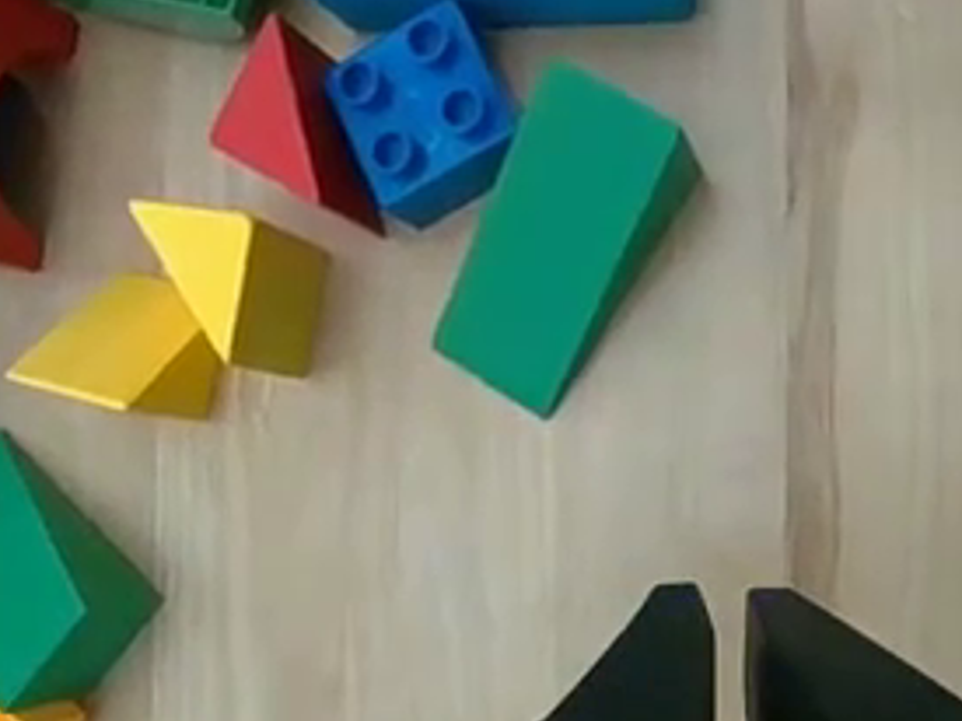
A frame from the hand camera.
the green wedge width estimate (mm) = 32
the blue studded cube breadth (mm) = 34
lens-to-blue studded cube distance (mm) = 225
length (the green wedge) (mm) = 63
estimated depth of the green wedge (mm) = 218
